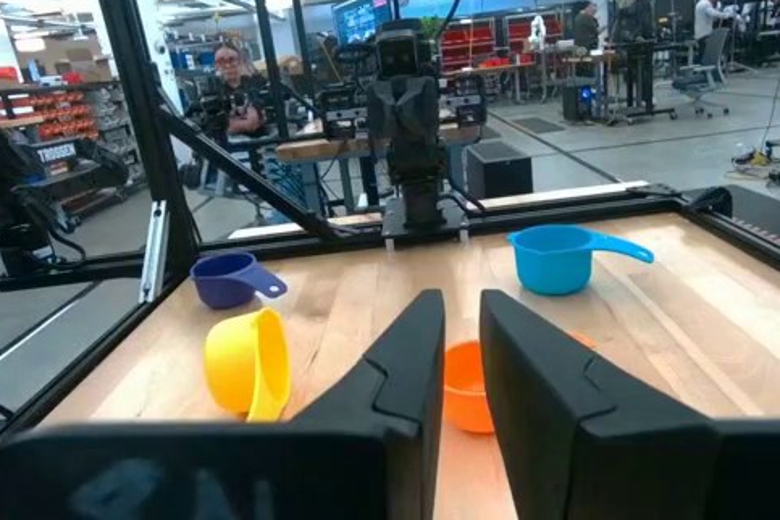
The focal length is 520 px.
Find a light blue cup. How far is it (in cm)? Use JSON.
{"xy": [559, 264], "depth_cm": 53.9}
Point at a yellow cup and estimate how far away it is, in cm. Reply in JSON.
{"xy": [247, 352], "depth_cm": 39.6}
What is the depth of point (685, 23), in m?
5.151
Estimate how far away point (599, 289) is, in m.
0.558
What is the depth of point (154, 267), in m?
0.727
